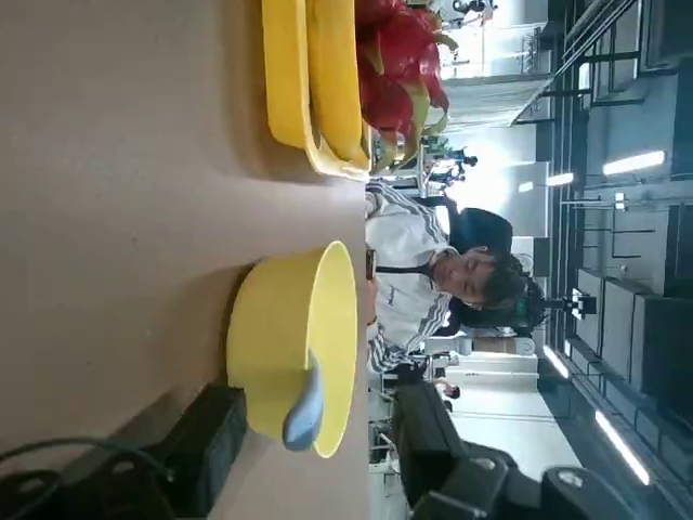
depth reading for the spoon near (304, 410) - 0.152m
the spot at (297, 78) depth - 0.234m
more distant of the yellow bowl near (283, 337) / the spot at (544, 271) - The spot at (544, 271)
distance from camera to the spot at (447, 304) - 1.384m
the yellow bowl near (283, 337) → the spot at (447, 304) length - 1.252m
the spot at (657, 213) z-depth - 4.775m
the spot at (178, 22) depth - 0.170m
